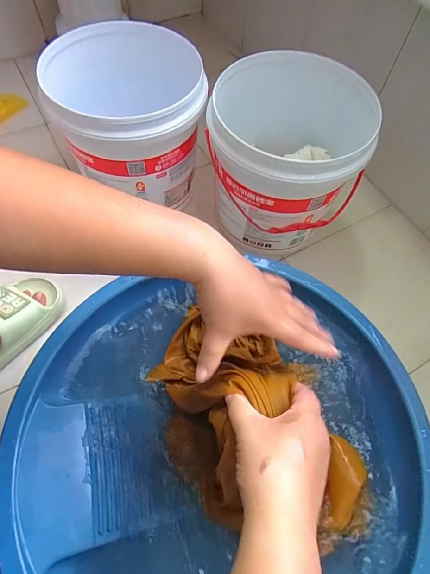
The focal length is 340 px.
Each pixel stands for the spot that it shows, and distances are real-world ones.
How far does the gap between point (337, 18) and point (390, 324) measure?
27.95 inches

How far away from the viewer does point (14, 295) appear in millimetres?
576

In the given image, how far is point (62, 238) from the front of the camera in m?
0.261

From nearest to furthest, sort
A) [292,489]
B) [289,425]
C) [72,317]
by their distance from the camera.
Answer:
[292,489]
[289,425]
[72,317]

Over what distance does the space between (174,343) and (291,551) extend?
31.6 cm

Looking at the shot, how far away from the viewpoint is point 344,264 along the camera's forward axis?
728 mm

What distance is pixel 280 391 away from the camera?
313mm

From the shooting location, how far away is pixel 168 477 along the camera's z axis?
40.8 centimetres

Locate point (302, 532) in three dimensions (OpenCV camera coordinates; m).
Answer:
(0.052, 0.146, 0.205)

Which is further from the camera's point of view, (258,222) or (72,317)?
(258,222)

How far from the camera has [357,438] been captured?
1.441 ft

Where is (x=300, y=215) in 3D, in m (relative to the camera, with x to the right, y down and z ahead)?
(0.145, -0.121, 0.582)

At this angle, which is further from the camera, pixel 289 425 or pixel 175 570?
pixel 175 570

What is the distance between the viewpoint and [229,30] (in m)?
1.122

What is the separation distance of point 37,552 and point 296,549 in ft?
0.998

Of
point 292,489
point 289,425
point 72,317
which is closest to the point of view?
point 292,489

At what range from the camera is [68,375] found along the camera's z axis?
0.452 meters

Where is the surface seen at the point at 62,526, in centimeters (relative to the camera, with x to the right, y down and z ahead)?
(-16.5, 25.9, 37.1)

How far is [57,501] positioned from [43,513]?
0.016 m

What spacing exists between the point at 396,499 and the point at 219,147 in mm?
522

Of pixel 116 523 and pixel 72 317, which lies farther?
pixel 72 317

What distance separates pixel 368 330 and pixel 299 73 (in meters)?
0.439

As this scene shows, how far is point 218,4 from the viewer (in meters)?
1.072
